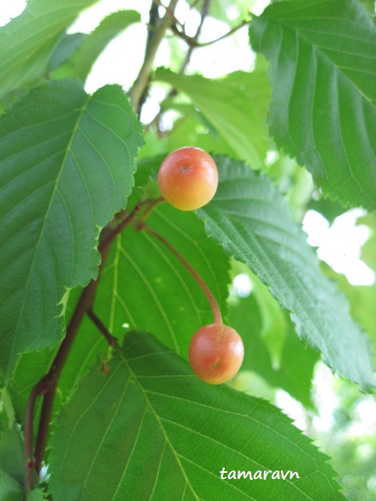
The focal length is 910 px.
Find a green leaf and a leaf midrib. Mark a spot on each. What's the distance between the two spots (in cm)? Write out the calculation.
Green leaf: pixel (176, 436), depth ≈ 15.6 cm
Leaf midrib: pixel (47, 217), depth ≈ 14.7 cm
Difference across the image ≈ 4.3 cm
Depth difference = 15.6 - 14.7 = 0.9 cm
Straight-line distance = √(difference across the image² + depth difference²) = √(4.3² + 0.9²) = 4.4 cm
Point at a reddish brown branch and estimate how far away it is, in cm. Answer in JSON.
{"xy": [59, 362], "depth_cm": 15.9}
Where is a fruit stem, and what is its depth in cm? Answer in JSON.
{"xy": [191, 272], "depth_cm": 16.4}
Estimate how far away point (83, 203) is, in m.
0.147
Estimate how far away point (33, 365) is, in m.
0.168
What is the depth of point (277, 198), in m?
0.195
